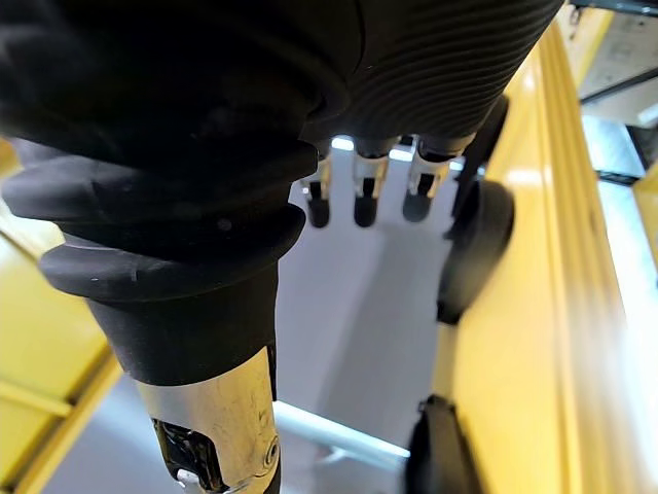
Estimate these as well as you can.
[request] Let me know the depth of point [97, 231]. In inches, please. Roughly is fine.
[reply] 2
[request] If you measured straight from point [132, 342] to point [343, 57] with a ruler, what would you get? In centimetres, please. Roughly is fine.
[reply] 8
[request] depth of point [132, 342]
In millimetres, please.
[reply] 76
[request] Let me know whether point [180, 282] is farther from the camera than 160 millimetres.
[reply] No
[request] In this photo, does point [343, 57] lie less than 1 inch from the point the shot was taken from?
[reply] No
